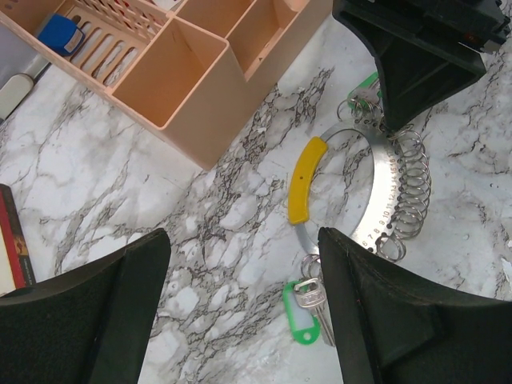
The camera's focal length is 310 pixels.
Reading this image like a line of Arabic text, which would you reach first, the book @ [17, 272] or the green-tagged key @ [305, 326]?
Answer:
The green-tagged key.
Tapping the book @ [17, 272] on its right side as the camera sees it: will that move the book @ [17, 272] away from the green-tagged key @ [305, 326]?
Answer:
Yes.
